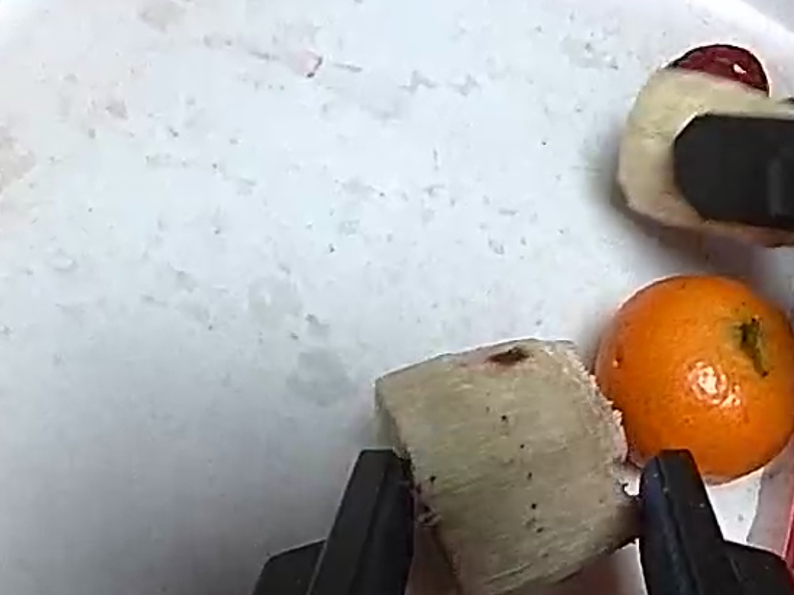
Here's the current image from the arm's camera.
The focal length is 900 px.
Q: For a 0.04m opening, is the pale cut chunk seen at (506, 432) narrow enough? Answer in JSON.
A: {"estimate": true}
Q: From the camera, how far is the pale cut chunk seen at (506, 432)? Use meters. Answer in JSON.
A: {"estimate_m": 0.109}
